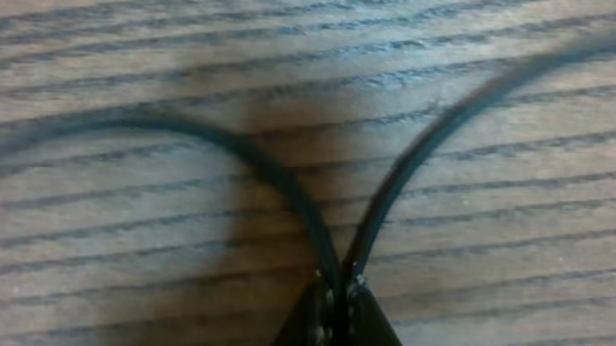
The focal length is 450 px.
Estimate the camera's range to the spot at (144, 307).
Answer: 4.0 inches
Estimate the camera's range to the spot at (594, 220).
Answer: 3.9 inches
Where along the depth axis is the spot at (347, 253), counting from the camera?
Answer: 3.9 inches
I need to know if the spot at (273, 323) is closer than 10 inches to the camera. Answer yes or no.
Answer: yes
